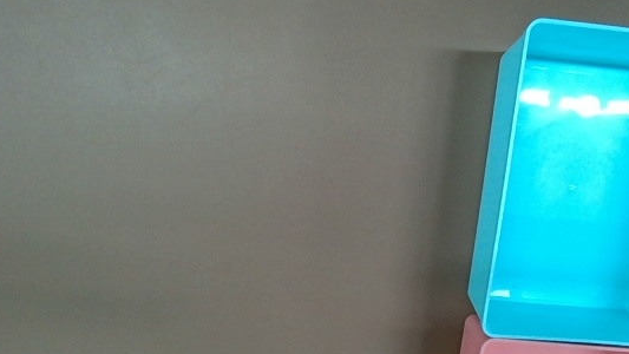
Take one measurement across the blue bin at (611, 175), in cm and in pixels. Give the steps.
Real span ≈ 32.4 cm
Edges: (588, 342), (627, 28)
Apparent span = √((627 - 588)² + (342 - 28)²) = 316 px
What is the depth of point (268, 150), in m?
0.544
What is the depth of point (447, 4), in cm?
51.7
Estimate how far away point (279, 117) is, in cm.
53.6
